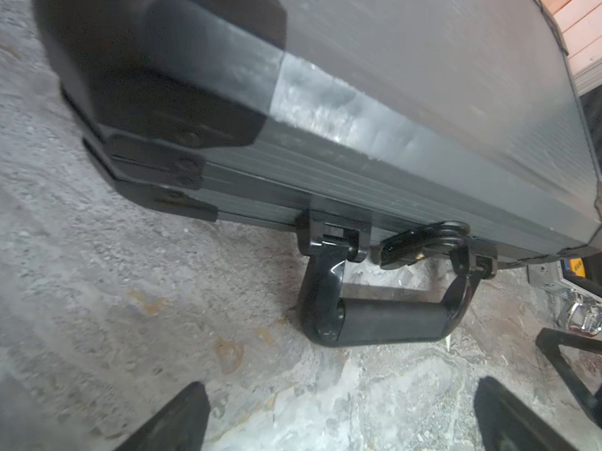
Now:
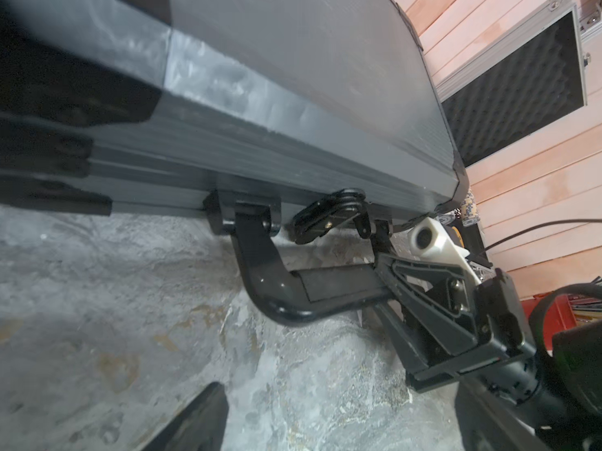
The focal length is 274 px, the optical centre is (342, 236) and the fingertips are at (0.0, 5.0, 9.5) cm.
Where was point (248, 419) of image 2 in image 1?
[328, 424]
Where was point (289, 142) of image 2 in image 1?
[390, 171]
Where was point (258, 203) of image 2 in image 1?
[347, 226]
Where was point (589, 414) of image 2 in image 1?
out of view
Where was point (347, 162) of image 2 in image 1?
[455, 194]
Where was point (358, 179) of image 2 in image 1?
[465, 213]
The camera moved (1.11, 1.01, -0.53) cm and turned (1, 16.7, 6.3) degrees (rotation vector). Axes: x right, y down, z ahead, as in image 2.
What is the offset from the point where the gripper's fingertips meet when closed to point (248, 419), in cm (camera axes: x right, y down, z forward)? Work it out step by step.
Same point in image 1: (328, 424)
Lens distortion: small
Without the rotation = (328, 424) rotated by (-1, -16.7, -6.3) degrees = (267, 446)
Shift in y = 446 - 419 = 27 px
Pixels from centre = 446 - 236 = 210 px
Depth = (focal length * move down - pixels from centre * move ahead) / shift = (274 * 1.01 - 210 * (-0.53)) / 27 = (276.74 - (-111.3)) / 27 = 388.04 / 27 = 14.4 cm
Right of the camera ~ -5.0 cm
Down from the camera ~ 9.0 cm
From the fingertips = (right, down, depth) - fingertips = (-5.0, 9.0, 14.4) - (0.0, 5.0, 9.5) = (-5.0, 4.0, 4.9) cm
Between the fingers? no
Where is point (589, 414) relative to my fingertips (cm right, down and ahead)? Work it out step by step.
Same point in image 1: out of view, so can't triangulate
Depth ~ 18.1 cm
Right of the camera ~ 16.4 cm
Down from the camera ~ 11.1 cm
From the fingertips = (right, down, depth) - fingertips = (16.4, 11.1, 18.1) - (0.0, 5.0, 9.5) = (16.4, 6.1, 8.6) cm
Between the fingers? no
